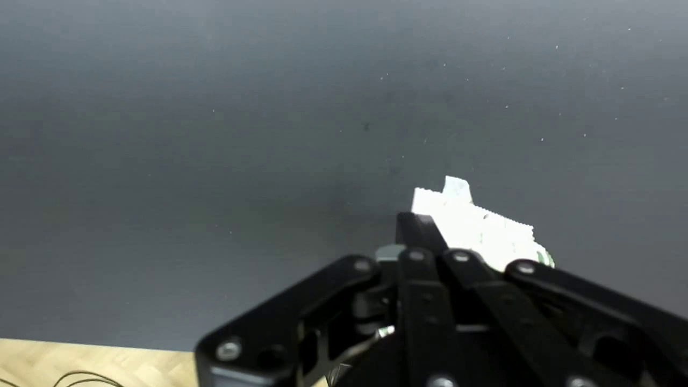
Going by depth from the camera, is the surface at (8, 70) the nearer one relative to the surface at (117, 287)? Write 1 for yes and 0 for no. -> 1
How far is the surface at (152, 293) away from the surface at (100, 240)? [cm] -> about 9.3 centimetres
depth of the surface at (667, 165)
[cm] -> about 44.8 centimetres
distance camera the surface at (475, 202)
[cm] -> about 46.6 centimetres
